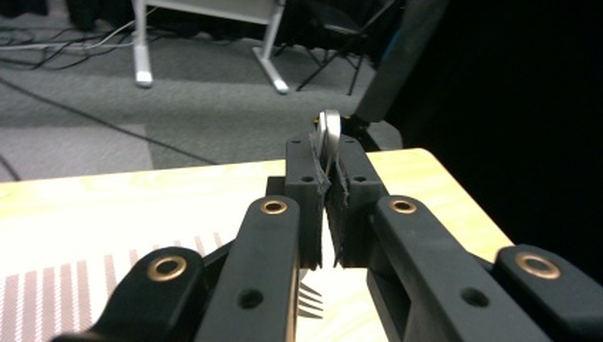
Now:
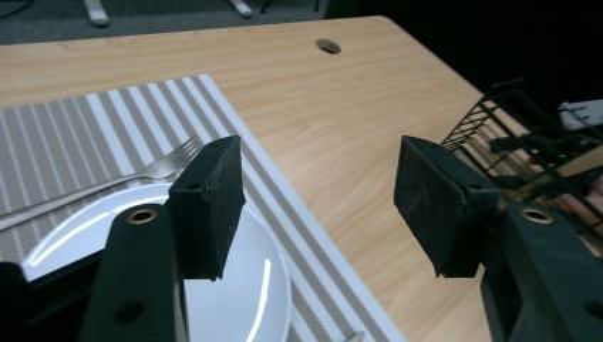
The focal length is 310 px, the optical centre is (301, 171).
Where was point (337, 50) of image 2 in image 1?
hidden
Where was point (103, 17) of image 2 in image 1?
[148, 80]
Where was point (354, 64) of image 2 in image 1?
hidden
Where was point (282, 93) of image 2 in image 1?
hidden
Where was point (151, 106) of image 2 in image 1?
hidden
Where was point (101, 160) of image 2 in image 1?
out of view
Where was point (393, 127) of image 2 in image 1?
hidden
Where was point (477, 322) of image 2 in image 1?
out of view
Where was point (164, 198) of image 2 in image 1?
out of view
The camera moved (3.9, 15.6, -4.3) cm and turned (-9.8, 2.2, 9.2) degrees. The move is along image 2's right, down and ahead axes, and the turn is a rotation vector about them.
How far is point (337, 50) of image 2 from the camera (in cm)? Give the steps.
Match in image 1: hidden, so can't triangulate
Depth ≈ 57.2 cm
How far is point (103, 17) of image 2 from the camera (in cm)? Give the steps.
Match in image 1: (148, 80)
Lens distortion: small
Without the rotation = (148, 80) rotated by (9.8, -2.2, -9.2) degrees = (105, 46)
Disparity in y = 46 − 17 = 29 px
Pixels from centre = 46 − 171 = -125 px
Depth = (focal length × move down − pixels from centre × move ahead) ÷ disparity = (310 × 15.6 − (-125) × (-4.3)) ÷ 29 = (4836 − 537.5) ÷ 29 = 4298.5 ÷ 29 = 148.2 cm
